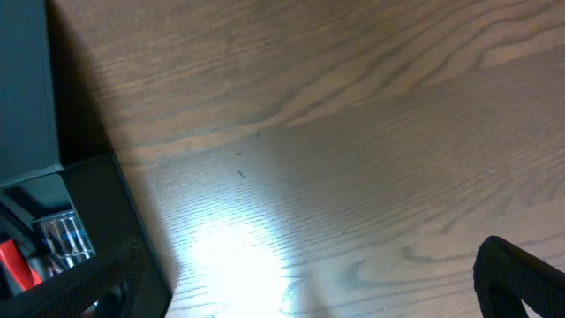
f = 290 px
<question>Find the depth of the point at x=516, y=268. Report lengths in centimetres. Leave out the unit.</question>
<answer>6.9</answer>
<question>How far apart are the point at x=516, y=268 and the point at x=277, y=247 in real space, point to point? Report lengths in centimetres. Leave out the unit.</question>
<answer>28.2</answer>
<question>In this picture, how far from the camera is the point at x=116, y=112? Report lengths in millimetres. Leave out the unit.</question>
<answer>290</answer>
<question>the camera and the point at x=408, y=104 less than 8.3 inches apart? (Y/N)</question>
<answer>N</answer>
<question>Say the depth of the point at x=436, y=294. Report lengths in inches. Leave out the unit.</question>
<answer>14.4</answer>
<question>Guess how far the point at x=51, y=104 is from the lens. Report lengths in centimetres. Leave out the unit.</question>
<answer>22.8</answer>
